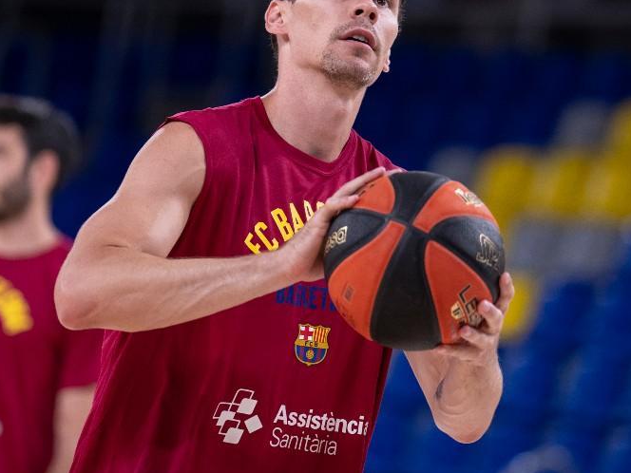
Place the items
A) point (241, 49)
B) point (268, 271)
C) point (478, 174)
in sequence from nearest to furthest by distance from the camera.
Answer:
point (268, 271), point (478, 174), point (241, 49)

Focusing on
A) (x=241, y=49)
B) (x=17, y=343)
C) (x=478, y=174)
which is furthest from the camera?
(x=241, y=49)

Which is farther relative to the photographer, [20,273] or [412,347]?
[20,273]

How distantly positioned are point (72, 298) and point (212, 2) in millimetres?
21066

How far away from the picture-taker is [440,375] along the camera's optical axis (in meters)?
6.36

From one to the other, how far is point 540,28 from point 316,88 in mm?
18324

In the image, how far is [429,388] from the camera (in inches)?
253

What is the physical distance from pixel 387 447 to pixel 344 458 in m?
10.6

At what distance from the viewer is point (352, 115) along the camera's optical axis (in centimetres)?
620

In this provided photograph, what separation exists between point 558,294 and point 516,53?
15.9 feet

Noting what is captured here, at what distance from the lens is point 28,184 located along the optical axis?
31.8 feet

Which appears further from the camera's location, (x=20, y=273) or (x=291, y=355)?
(x=20, y=273)

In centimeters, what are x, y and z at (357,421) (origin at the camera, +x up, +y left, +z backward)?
(-38, -9, -606)

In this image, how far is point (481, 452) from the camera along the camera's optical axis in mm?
16172

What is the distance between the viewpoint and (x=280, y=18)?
635 cm

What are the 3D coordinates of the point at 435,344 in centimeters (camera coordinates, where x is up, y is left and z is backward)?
(-19, -22, -537)

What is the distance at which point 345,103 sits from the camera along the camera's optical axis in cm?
608

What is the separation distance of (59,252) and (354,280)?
4393 millimetres

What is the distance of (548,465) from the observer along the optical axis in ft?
47.4

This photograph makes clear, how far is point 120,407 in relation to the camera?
5821 mm

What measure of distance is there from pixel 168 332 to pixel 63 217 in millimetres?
15485

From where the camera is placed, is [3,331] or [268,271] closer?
[268,271]

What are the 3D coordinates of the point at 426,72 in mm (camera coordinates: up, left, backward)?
(1249, -844, -22728)
